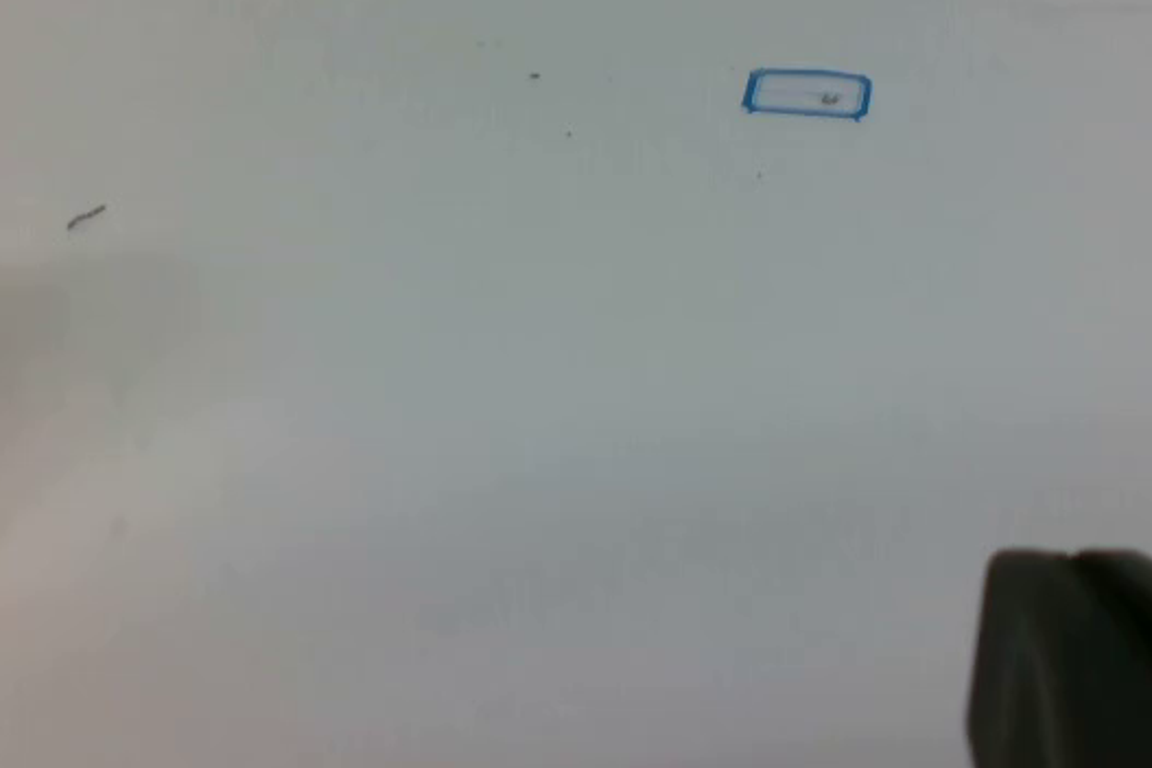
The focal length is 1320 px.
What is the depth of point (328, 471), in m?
0.318
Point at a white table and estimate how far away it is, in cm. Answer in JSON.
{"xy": [516, 397], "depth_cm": 33.0}
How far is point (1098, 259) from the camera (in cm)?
35.0
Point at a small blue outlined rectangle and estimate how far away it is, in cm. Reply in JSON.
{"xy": [805, 97], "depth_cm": 41.1}
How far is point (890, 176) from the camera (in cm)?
38.0
